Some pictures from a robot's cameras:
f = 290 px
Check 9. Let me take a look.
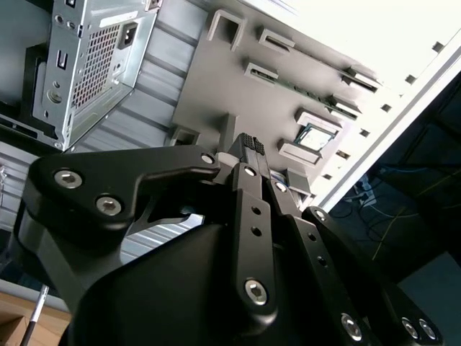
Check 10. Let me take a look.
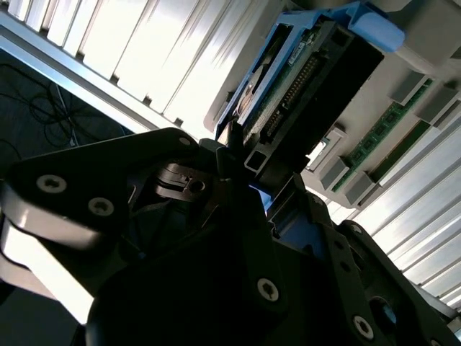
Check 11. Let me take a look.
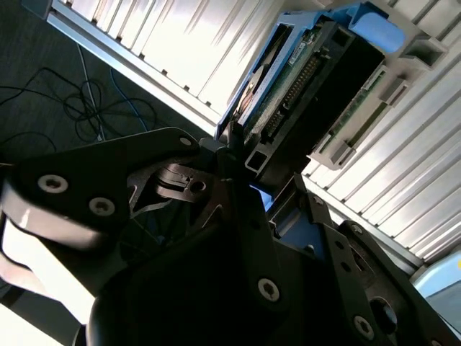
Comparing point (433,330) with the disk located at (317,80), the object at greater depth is the disk located at (317,80).
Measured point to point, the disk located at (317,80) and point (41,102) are 1511 millimeters apart.
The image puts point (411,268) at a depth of 531 millimeters.
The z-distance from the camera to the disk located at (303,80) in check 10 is 124 millimeters.
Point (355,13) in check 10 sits 112 millimeters from the camera.
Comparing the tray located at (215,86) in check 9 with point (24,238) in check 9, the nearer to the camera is point (24,238) in check 9.
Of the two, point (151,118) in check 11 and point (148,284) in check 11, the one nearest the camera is point (148,284) in check 11.
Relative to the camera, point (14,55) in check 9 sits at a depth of 187 millimeters.
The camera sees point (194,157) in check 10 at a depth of 113 millimeters.
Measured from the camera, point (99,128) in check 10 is 1178 millimeters away.
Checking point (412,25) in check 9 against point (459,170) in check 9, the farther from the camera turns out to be point (459,170) in check 9.
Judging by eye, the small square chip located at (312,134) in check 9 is 358 millimeters from the camera.
